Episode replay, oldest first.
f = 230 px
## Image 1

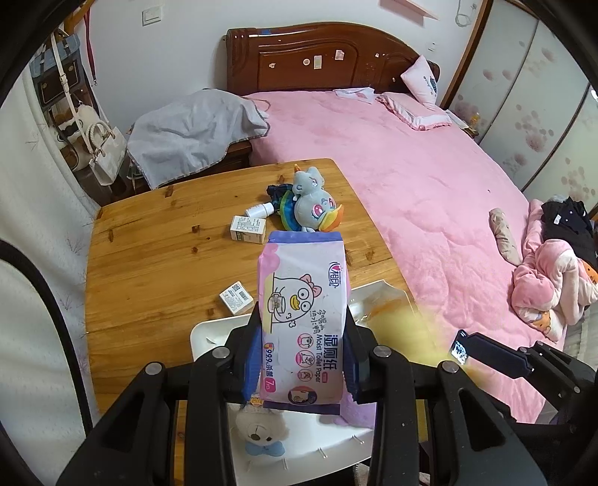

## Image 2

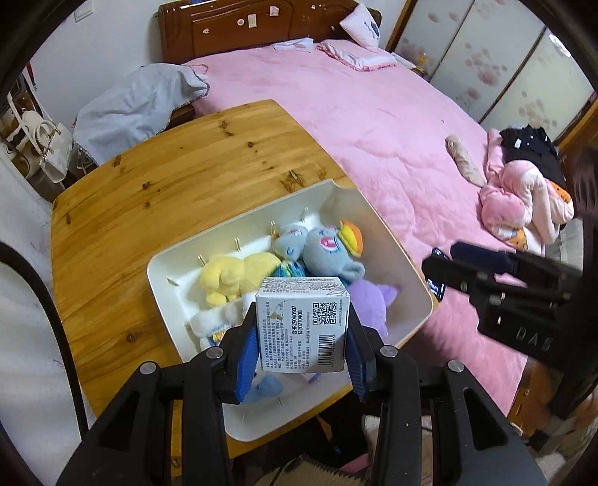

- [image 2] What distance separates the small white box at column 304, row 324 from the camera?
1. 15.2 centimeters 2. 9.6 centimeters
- 2
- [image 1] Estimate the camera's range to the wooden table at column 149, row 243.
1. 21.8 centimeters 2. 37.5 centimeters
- 2
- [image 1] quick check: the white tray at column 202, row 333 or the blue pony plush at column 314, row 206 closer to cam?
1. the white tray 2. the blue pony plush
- 1
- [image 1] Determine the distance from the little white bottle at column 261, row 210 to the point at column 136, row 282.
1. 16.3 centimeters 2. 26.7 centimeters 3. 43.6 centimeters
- 2
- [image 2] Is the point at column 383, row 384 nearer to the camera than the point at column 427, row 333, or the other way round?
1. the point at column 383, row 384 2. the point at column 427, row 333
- 1
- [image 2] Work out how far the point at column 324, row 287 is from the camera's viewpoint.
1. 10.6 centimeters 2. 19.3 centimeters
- 1
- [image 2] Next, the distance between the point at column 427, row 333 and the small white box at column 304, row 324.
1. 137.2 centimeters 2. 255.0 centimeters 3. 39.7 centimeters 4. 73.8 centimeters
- 3
